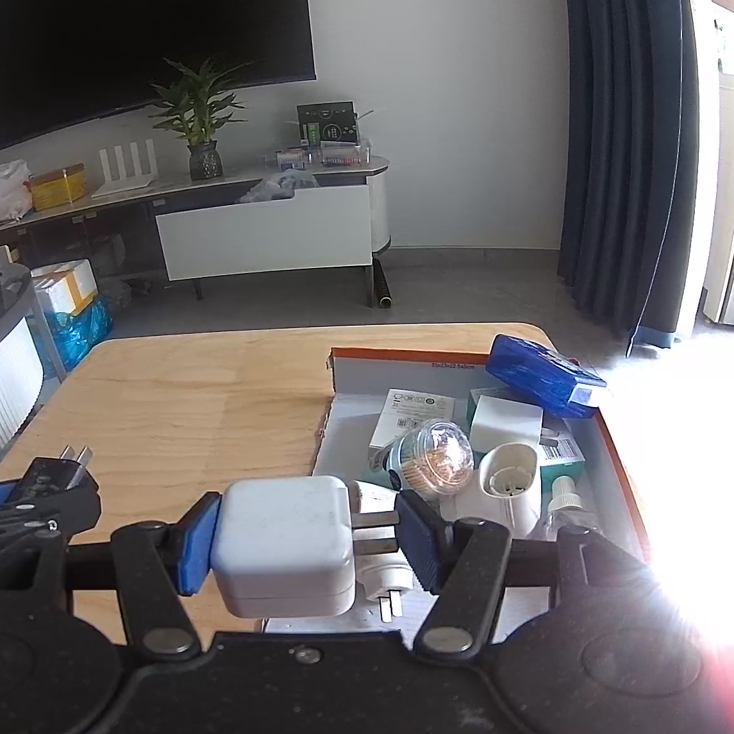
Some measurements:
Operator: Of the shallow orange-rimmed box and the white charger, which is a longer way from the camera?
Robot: The shallow orange-rimmed box
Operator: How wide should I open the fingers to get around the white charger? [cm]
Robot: 3.3 cm
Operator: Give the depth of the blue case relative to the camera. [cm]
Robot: 30.5 cm
